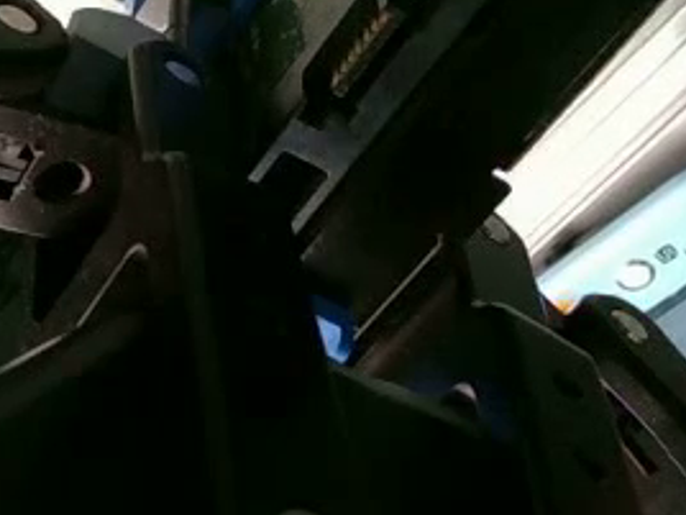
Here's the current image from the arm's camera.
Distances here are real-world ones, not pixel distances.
est. distance the point at 3,60 to the point at 620,349: 7.8cm.
lens-to-point at 620,349 distance: 12.6cm.
3D distance between the point at 308,196 and the point at 331,229: 0.5cm.
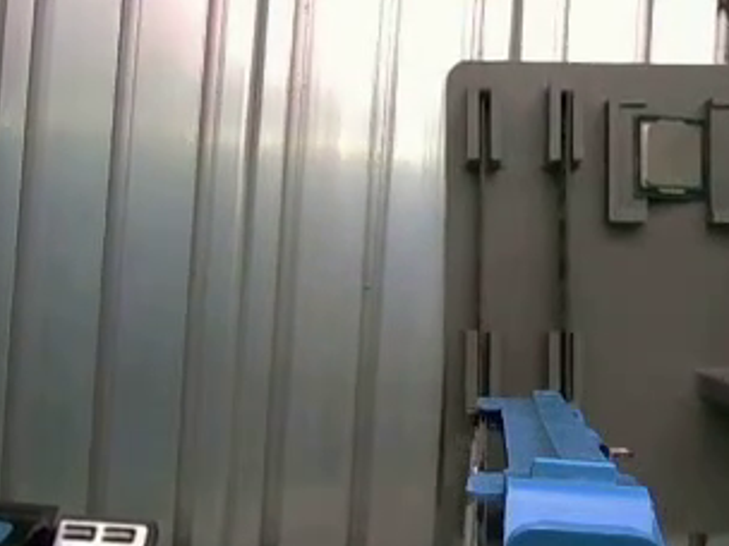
est. distance the point at 118,73 to the point at 552,29: 20.3cm.
lens-to-point at 538,267 distance: 42.9cm.
3D distance between the point at 727,99 and the point at 526,32: 9.9cm.
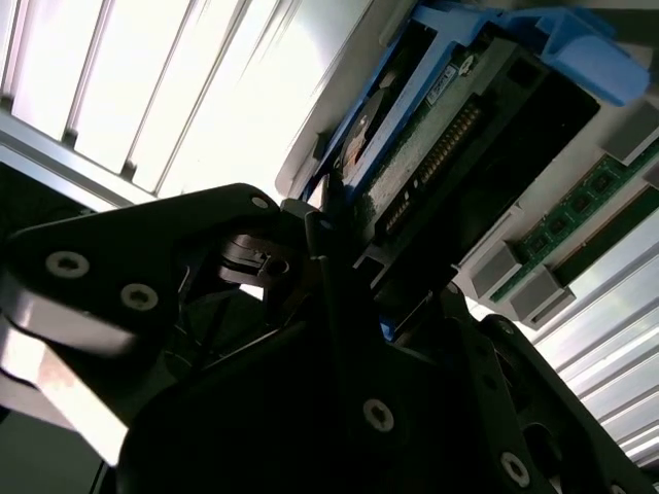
est. distance the point at 275,51 to the point at 453,268: 17.4cm.
lens-to-point at 453,268 distance: 10.4cm.
3D distance between the point at 310,131 and the point at 122,220: 17.0cm.
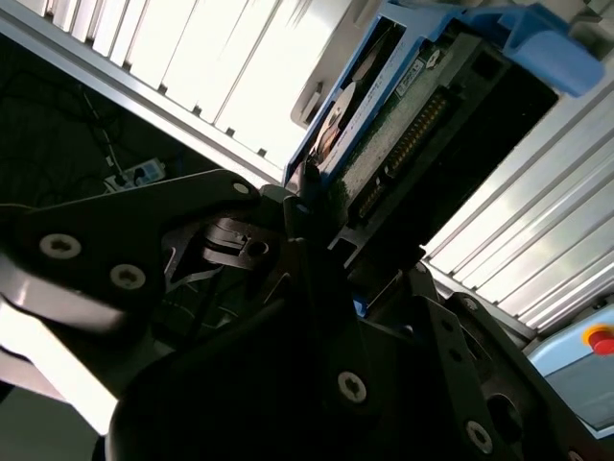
est. distance the point at 95,329 to the point at 223,120: 36.3cm.
lens-to-point at 321,163 distance: 16.3cm.
3D distance between the point at 473,239 and the point at 168,144: 112.4cm.
